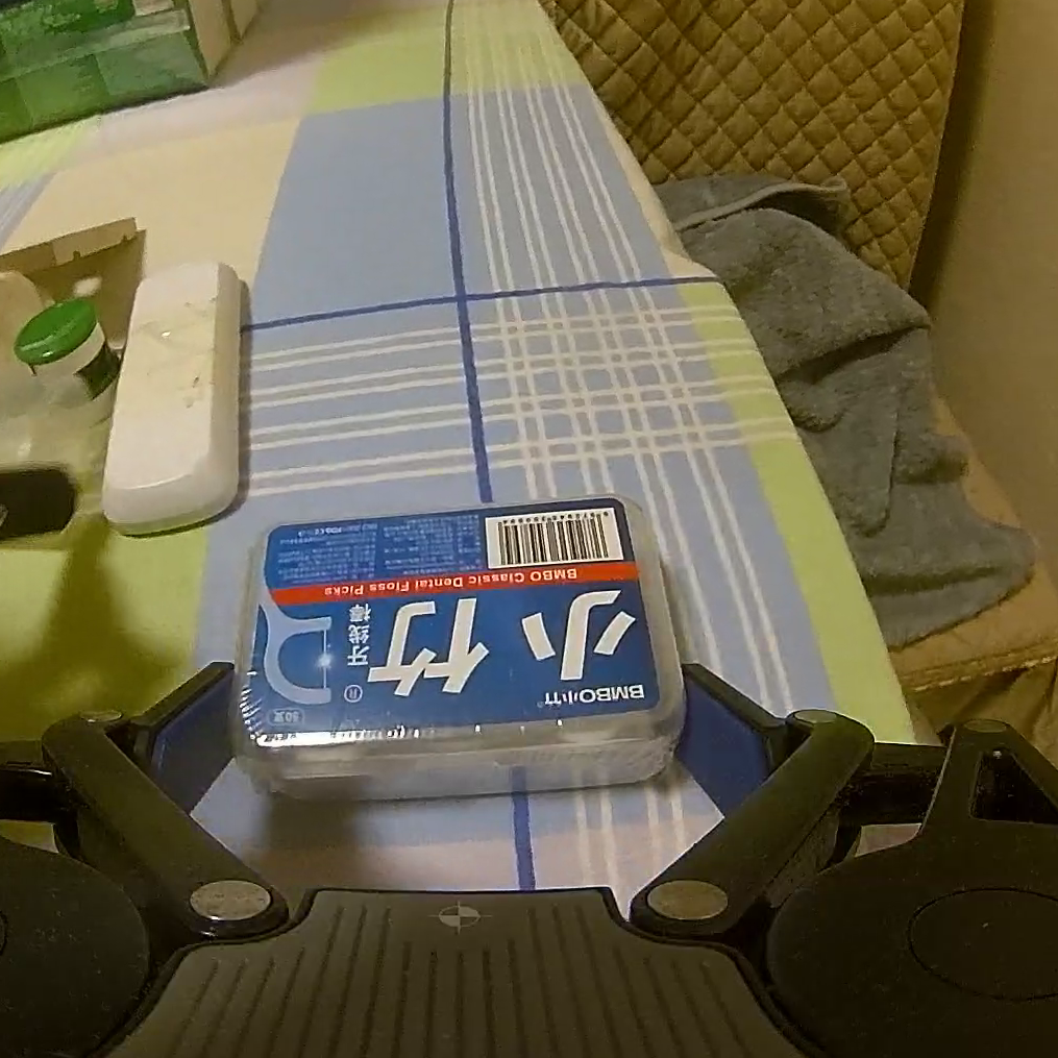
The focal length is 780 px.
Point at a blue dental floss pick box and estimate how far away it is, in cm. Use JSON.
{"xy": [486, 649], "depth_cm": 12.3}
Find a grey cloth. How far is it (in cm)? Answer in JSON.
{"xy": [838, 334], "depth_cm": 52.2}
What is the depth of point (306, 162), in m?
0.332
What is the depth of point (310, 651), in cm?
12.5
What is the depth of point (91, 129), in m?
0.399
